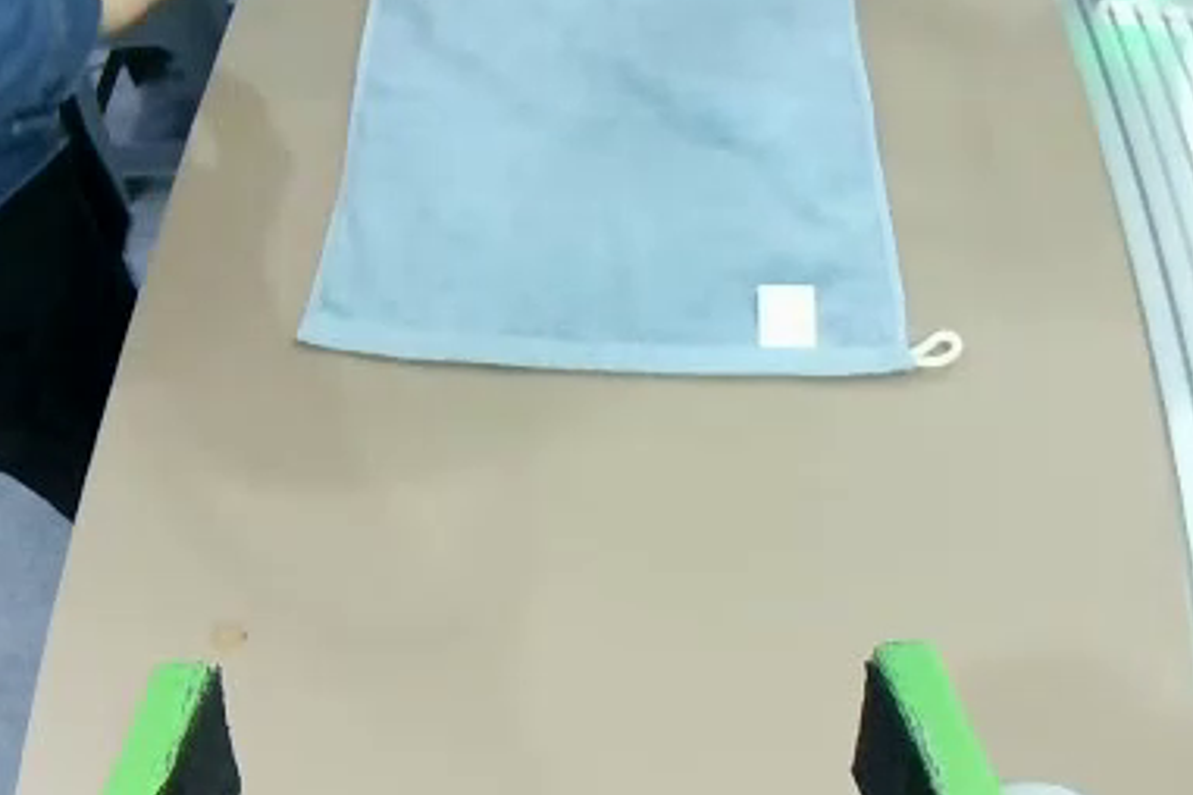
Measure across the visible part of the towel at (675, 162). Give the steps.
Physical span ≈ 33.1 cm
Edge pixels: (349, 151), (881, 170)
Span in pixels = √((881 − 349)² + (170 − 151)²) = 532 px
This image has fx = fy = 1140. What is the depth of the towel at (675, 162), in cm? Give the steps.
Distance = focal length × physical span ÷ span in pixels = 1140 × 33.1 ÷ 532 = 70.9 cm
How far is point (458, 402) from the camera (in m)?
0.608
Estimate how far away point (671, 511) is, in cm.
57.0
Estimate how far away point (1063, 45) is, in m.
0.724
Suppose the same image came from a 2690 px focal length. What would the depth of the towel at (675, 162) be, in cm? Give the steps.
Distance = focal length × physical span ÷ span in pixels = 2690 × 33.1 ÷ 532 = 167.4 cm
